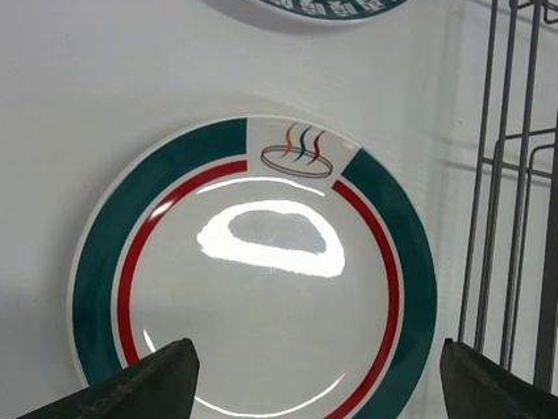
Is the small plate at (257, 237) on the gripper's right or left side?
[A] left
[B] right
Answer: [A]
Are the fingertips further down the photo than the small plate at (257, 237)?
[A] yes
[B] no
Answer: [A]
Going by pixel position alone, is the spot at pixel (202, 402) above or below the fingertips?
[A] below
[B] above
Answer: [A]
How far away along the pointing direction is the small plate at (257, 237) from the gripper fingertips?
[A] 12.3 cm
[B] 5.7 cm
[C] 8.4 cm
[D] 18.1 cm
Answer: [A]
